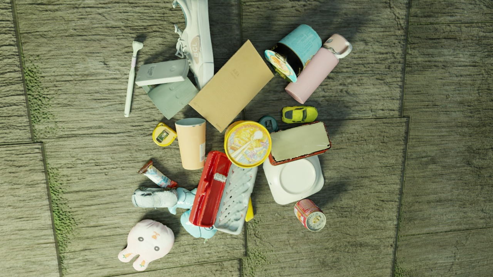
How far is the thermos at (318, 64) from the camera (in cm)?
93.5
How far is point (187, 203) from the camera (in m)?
0.95
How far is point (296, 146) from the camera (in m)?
0.92
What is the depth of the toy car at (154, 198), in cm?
92.9
